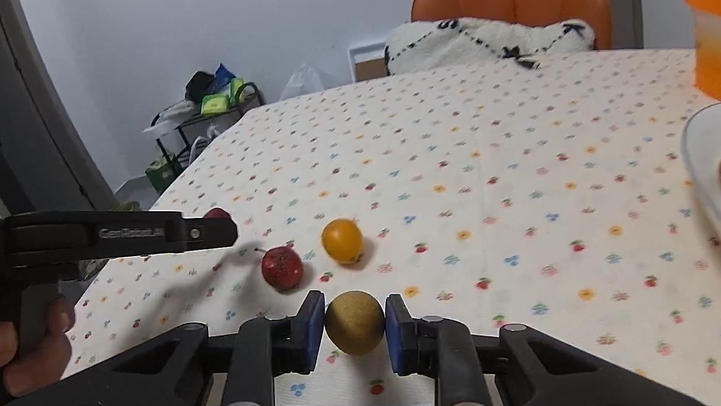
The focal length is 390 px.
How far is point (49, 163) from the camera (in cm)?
221.4
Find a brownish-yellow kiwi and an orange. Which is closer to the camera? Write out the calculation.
Brownish-yellow kiwi: at (354, 327), depth ≈ 12.5 cm
Orange: at (341, 240), depth ≈ 21.8 cm
Comparison: 12.5 < 21.8
Closer: brownish-yellow kiwi
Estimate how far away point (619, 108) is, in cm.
27.4
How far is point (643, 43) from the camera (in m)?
1.271
